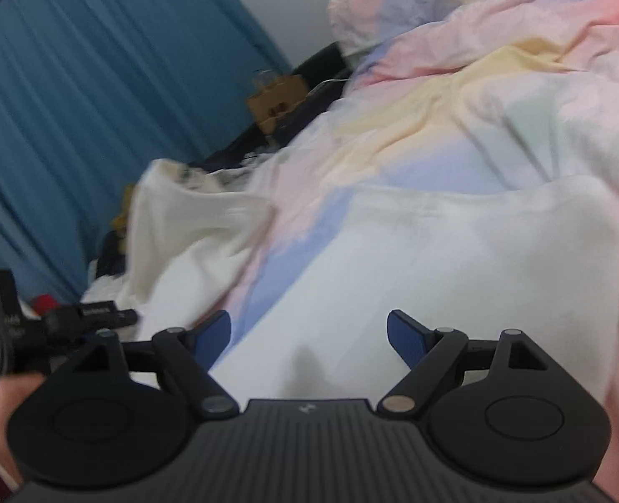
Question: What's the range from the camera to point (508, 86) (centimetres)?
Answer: 25.8 centimetres

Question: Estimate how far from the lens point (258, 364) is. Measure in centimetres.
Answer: 23.9 centimetres

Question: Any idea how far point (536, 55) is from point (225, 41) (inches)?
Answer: 67.7 inches

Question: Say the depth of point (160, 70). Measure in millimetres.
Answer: 1302 millimetres

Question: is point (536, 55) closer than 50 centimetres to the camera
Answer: yes

